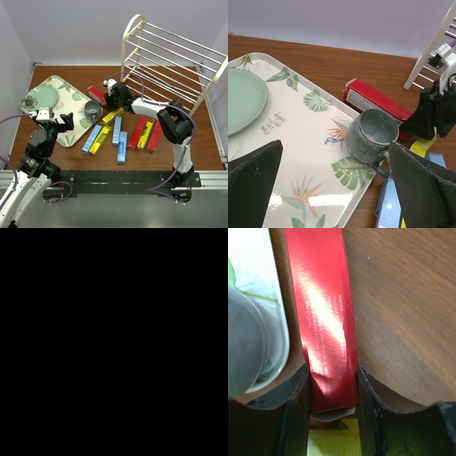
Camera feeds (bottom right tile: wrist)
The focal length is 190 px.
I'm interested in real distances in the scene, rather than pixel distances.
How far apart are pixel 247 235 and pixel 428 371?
0.209m

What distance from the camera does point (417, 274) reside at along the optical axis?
171 mm

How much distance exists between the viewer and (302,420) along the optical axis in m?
0.094

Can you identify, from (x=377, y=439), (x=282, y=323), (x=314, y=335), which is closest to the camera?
(x=377, y=439)

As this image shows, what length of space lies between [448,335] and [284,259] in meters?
0.166

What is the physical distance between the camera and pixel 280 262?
17.5 cm

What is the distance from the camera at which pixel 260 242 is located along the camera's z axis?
0.170 m

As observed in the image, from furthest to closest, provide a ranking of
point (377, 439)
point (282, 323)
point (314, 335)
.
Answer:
point (282, 323) > point (314, 335) > point (377, 439)

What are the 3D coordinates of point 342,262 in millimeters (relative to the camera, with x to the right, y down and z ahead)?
(0, -52, 124)

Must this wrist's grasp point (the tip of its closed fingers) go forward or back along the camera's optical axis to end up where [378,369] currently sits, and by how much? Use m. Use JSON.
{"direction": "forward", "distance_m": 0.025}

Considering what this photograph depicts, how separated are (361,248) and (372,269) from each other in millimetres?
22

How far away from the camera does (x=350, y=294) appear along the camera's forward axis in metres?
0.124

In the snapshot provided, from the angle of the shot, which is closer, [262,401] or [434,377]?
[262,401]

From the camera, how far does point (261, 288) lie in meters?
0.171

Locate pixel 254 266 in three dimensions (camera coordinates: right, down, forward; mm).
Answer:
(-82, -71, 171)

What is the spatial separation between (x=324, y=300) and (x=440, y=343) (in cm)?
11.5

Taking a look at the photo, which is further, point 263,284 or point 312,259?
point 263,284

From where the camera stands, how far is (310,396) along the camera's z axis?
0.122 meters

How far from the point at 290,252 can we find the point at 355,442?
14.1 cm

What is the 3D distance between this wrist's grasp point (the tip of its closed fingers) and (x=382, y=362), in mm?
50

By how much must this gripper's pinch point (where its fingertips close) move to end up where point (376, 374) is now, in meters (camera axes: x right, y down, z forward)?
(0.039, 0.009, 0.025)

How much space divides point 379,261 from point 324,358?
108 millimetres

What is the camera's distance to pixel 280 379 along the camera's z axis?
0.583 ft

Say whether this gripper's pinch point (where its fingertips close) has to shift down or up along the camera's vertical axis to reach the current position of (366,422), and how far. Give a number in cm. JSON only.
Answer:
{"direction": "down", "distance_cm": 2.0}

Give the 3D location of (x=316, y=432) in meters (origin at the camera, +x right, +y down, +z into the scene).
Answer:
(-0.020, 0.071, 0.144)

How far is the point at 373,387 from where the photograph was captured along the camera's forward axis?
94mm

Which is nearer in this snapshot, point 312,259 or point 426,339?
point 312,259
